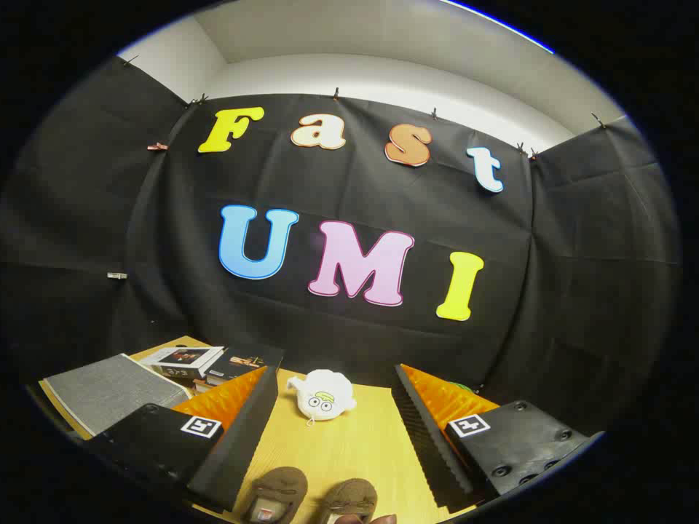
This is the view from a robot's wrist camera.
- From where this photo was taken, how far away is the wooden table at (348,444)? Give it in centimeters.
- 39.3 centimeters
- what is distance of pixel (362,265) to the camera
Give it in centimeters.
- 89.8 centimeters
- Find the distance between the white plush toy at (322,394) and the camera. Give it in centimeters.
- 50.2 centimeters
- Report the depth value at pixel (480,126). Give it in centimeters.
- 96.6 centimeters
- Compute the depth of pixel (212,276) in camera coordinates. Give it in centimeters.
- 87.4 centimeters
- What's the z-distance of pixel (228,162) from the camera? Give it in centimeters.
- 90.2 centimeters
